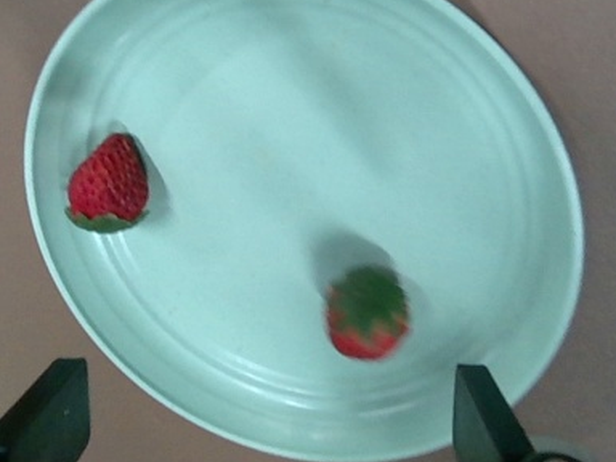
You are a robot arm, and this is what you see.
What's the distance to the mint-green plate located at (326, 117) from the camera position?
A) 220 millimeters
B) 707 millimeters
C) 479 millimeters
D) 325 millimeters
A)
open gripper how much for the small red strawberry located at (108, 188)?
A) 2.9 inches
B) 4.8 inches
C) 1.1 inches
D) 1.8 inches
C)
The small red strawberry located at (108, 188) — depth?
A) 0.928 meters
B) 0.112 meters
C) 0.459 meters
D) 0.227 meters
D)
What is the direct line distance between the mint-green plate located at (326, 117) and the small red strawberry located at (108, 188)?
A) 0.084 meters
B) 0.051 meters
A)
